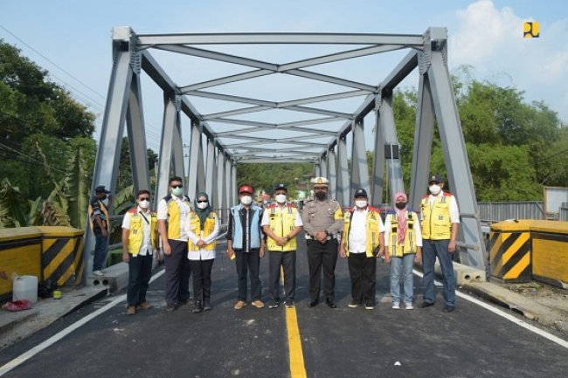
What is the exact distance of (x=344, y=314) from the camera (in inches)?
253

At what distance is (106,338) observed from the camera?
543 cm

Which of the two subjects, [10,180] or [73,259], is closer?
[73,259]

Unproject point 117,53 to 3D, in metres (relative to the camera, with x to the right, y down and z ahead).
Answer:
(-3.52, -2.86, 10.52)

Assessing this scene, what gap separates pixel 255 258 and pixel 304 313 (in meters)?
1.07

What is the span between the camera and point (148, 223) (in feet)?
22.9

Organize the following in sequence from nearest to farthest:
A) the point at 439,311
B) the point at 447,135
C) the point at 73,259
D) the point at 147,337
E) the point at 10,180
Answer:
the point at 147,337 → the point at 439,311 → the point at 73,259 → the point at 447,135 → the point at 10,180

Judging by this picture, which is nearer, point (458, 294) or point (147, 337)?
point (147, 337)

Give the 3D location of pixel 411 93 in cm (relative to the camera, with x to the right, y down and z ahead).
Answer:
(1048, -785, 4100)

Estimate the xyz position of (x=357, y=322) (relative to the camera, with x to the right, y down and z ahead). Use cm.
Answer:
(89, 162, 601)

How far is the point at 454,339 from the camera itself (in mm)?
5281

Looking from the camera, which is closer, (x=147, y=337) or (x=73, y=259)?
(x=147, y=337)

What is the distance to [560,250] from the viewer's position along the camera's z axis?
25.5 feet

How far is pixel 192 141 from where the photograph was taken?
20094 mm

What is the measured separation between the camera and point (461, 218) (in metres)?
9.43

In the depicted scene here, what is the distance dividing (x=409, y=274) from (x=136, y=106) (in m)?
7.48

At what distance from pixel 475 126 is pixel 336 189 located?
13733 mm

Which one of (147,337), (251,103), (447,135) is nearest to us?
(147,337)

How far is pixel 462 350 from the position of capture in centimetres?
487

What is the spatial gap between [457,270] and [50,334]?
635 centimetres

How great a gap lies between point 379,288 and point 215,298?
275 centimetres

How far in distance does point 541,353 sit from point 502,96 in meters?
35.7

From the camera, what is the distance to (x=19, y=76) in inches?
1241
